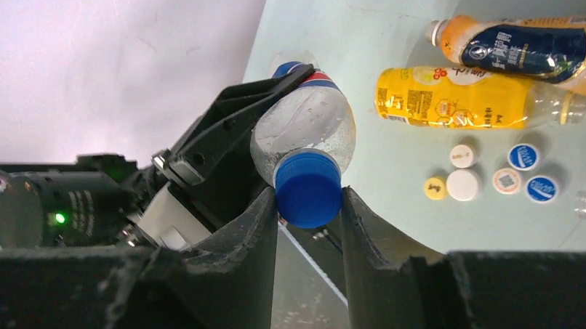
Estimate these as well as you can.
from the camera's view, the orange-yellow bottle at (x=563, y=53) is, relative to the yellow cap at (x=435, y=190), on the right.
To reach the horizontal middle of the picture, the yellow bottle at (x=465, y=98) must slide left.
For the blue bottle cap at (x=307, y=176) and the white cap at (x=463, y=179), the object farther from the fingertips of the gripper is the white cap.
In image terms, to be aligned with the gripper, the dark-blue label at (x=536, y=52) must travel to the left.
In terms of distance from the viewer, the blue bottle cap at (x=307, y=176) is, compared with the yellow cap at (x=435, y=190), closer.
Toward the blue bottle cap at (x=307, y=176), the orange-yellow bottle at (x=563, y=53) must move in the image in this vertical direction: down.
